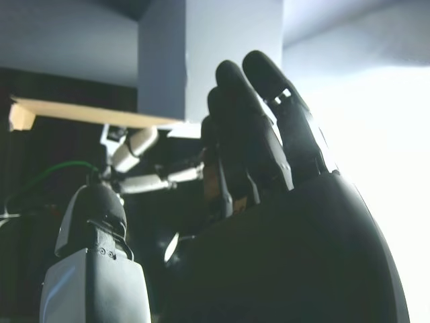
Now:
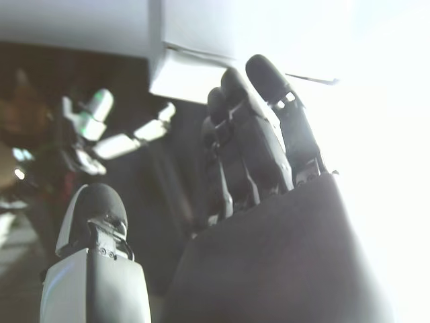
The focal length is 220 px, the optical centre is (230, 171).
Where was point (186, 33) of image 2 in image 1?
[196, 110]
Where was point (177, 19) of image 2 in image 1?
[191, 102]
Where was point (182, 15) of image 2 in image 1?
[194, 100]
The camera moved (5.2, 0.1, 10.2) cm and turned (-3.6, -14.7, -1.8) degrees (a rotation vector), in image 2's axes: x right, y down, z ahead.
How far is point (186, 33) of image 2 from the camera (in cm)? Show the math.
Match in image 1: (196, 110)
Lens distortion: small
Corrected for the turn = (196, 110) rotated by (3.6, 14.7, 1.8) degrees = (255, 95)
Shift in x = 255 - 186 = 69 px
Pixels from centre = 255 - 230 = 25 px
Depth = (focal length · move right - pixels from centre · move ahead) / shift = (220 · 5.2 - 25 · 10.2) / 69 = (1144 - 255) / 69 = 889 / 69 = 12.9 cm
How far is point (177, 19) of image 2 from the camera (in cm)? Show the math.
Match in image 1: (191, 102)
Lens distortion: small
Corrected for the turn = (191, 102) rotated by (3.6, 14.7, 1.8) degrees = (250, 87)
Shift in x = 250 - 177 = 73 px
Pixels from centre = 250 - 230 = 20 px
Depth = (focal length · move right - pixels from centre · move ahead) / shift = (220 · 5.2 - 20 · 10.2) / 73 = (1144 - 204) / 73 = 940 / 73 = 12.9 cm
